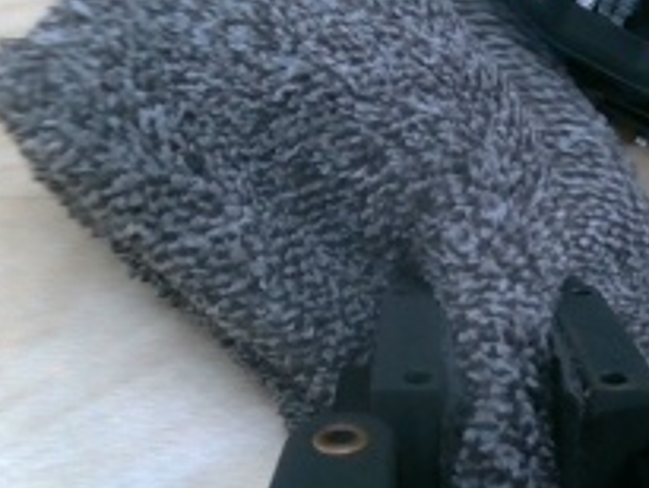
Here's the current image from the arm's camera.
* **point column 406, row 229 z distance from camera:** 0.085 m
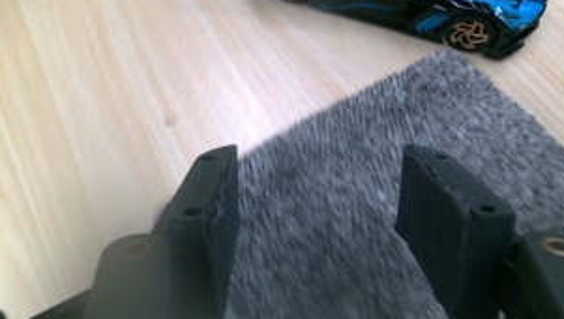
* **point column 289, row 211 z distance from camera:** 0.155 m
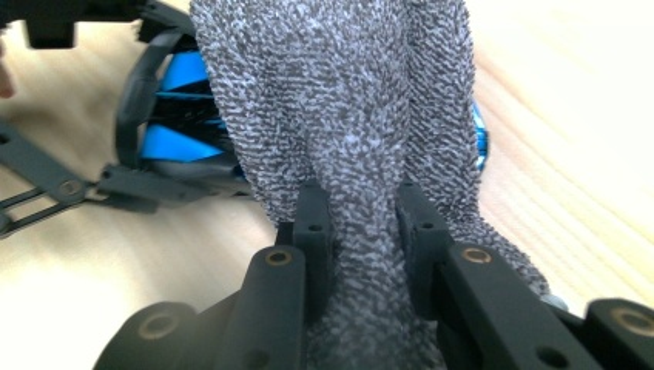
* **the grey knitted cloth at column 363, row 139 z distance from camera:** 0.093 m
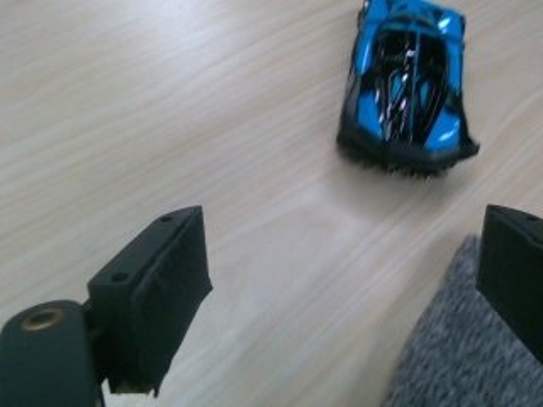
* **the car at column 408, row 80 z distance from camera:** 0.187 m
